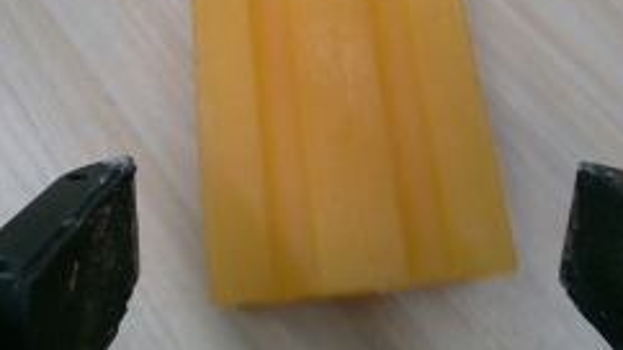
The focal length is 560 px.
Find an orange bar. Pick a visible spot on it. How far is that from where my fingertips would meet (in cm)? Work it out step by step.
Where the fingertips would meet: at (339, 178), depth ≈ 11.2 cm
Orange bar: at (341, 96), depth ≈ 13.7 cm
Ahead = object depth - fingertip depth = 13.7 - 11.2 = 2.5 cm
Right of the fingertips ≈ 0.2 cm
Down from the fingertips ≈ -1.9 cm
Total distance = sqrt(ahead^2 + right^2 + down^2) = sqrt(2.5^2 + 0.2^2 + (-1.9)^2) = 3.1 cm
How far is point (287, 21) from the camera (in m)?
0.141
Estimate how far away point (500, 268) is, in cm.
12.9
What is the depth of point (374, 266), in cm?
12.8
